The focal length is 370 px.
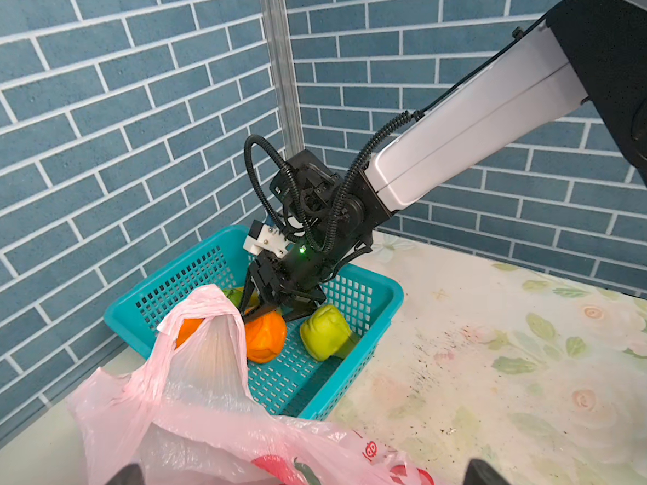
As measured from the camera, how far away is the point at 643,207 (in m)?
0.56

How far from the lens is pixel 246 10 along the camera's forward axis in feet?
2.30

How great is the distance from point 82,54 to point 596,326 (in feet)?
2.58

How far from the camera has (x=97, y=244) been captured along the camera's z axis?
55.6 cm

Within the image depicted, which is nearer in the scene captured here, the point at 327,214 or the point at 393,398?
the point at 327,214

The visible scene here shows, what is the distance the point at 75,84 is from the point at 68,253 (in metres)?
0.22

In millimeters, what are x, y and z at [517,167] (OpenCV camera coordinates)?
(315, -110, 631)

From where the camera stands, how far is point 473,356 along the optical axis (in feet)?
1.67

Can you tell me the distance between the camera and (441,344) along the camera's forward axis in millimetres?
531

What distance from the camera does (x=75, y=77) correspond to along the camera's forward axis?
0.49m

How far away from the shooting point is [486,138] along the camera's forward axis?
0.997 feet

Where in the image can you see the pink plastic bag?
(216, 419)

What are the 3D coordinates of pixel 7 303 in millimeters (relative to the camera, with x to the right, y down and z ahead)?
(-431, 78, 472)

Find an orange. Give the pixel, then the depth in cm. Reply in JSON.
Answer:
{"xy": [265, 339], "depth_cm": 49.5}

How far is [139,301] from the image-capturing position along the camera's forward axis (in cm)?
53.7

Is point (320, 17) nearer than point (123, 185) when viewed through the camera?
No

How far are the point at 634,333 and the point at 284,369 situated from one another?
1.563ft

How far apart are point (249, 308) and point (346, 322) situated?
135 mm
